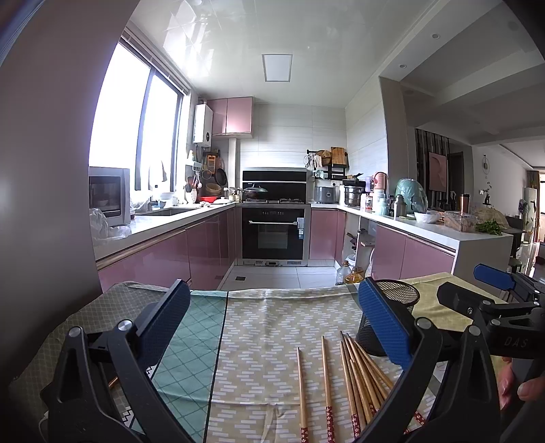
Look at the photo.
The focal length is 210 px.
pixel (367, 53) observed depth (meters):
1.4
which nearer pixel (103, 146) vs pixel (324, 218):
pixel (103, 146)
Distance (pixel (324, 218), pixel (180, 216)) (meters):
1.8
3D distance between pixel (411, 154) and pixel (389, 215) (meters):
2.4
